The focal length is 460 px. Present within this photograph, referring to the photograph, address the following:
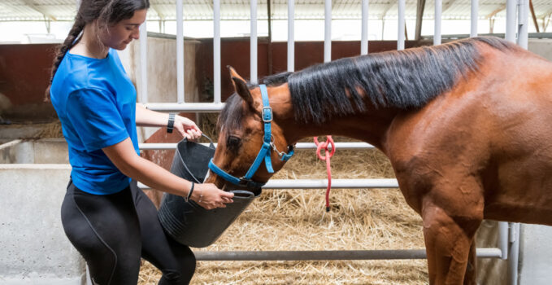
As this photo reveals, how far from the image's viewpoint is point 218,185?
5.05ft

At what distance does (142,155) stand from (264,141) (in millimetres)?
1534

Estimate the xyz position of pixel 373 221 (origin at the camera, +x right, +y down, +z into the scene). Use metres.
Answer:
(0.69, 0.56, 3.24)

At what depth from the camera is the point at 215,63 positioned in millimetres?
2131

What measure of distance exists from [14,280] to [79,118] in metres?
1.58

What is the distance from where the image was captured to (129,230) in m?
1.43

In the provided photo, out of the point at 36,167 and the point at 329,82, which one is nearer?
the point at 329,82

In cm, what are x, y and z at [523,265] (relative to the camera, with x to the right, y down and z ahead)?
(120, 60, 222)

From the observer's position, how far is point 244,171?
1.52 meters

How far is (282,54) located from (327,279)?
3.53m

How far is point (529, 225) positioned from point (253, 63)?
1.53 metres

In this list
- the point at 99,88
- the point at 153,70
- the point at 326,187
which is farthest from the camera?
the point at 153,70

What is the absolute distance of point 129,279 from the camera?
1.44 meters

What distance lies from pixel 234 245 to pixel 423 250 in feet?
4.08

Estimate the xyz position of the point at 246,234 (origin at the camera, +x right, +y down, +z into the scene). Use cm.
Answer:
(-20, 62, 307)

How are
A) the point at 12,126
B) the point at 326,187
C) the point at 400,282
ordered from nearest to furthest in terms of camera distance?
the point at 326,187
the point at 400,282
the point at 12,126

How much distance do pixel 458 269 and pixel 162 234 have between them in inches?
39.5

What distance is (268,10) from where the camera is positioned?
554cm

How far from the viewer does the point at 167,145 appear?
213cm

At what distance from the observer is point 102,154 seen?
138cm

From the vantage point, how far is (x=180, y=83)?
217 cm

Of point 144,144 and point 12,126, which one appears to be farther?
point 12,126

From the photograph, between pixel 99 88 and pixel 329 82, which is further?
pixel 329 82
